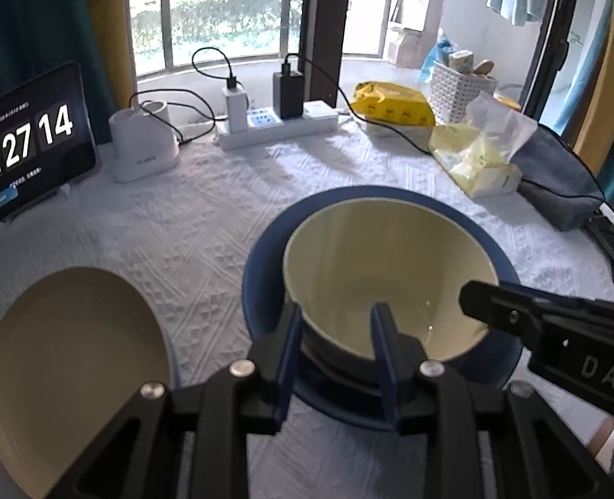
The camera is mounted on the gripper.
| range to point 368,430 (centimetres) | 17 |
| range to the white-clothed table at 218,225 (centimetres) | 30 |
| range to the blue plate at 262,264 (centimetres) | 17 |
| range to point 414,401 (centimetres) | 7 |
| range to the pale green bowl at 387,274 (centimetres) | 20 |
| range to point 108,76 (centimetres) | 32 |
